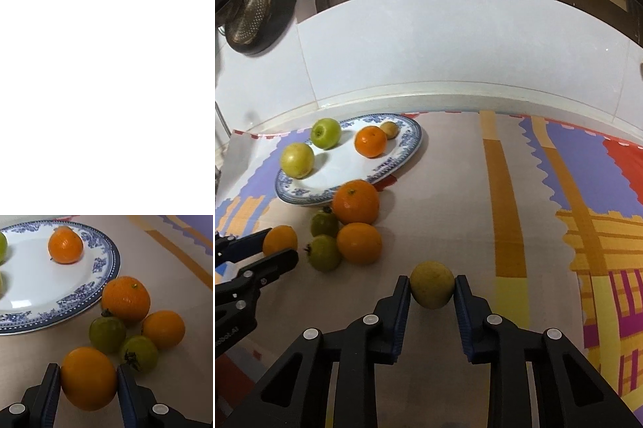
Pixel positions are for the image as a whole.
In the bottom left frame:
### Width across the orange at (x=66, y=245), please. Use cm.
4.3

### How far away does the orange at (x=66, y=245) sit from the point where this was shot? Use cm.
21.9

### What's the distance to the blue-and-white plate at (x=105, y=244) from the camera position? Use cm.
25.2

